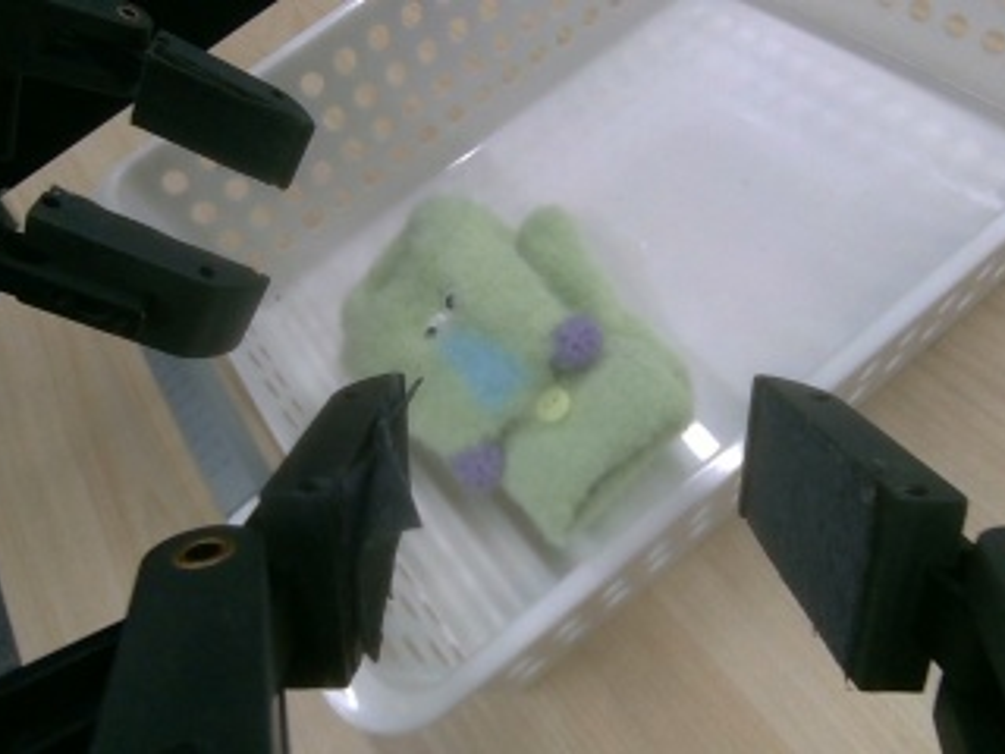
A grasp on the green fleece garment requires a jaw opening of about 10.3 centimetres.
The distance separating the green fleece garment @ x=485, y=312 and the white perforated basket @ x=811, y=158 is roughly 14.7 centimetres.
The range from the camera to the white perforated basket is 25.5 centimetres.
